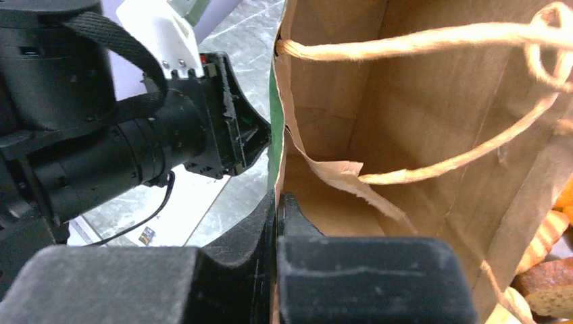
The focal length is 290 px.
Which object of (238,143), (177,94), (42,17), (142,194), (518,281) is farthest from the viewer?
(142,194)

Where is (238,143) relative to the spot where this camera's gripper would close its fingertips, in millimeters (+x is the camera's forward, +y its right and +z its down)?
(90, -37, -33)

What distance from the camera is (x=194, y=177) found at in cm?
43.4

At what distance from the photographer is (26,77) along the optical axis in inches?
4.65

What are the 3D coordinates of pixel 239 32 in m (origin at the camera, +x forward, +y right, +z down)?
(0.486, -0.087, -0.213)

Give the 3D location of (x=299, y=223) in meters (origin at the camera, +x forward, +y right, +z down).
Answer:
(0.098, 0.003, 0.021)

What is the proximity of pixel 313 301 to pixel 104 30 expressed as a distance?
5.80 inches

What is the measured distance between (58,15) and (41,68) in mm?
23

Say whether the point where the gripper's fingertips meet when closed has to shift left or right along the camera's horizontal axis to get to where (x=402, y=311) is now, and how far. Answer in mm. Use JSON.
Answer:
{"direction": "right", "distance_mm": 17}

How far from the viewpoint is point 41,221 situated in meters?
0.140

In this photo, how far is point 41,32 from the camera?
112 mm

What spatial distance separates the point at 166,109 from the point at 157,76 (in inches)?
1.62

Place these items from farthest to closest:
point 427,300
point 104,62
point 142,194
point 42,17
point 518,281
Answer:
point 142,194 → point 518,281 → point 104,62 → point 42,17 → point 427,300

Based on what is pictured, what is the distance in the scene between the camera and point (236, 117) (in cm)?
24.4

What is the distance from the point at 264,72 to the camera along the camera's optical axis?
46.1 cm

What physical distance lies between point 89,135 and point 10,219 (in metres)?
0.053

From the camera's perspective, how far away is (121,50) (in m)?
0.137

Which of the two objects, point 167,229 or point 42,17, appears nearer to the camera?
point 42,17

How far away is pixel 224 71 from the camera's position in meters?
0.220

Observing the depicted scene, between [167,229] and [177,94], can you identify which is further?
[167,229]

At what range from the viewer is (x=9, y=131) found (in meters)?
0.127

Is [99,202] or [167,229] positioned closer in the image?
[99,202]

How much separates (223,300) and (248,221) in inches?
2.04

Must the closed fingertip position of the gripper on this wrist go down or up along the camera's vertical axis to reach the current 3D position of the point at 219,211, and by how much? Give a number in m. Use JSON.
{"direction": "down", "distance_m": 0.055}

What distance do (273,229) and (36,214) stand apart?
0.126 m

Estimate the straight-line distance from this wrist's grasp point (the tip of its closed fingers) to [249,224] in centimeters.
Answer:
5.2

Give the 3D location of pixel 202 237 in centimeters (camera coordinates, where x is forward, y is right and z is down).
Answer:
(41.6, -12.7, 11.0)
